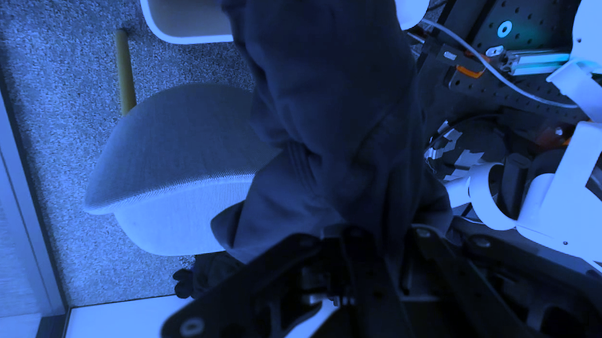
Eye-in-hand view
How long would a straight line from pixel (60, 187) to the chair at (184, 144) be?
1037 mm

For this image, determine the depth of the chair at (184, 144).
533 mm

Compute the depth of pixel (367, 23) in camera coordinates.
131 mm

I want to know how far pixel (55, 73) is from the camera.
1058 mm

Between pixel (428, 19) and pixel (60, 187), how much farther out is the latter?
879 mm

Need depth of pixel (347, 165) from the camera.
133 mm

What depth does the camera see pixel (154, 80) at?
1150 mm

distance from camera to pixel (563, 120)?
578 mm

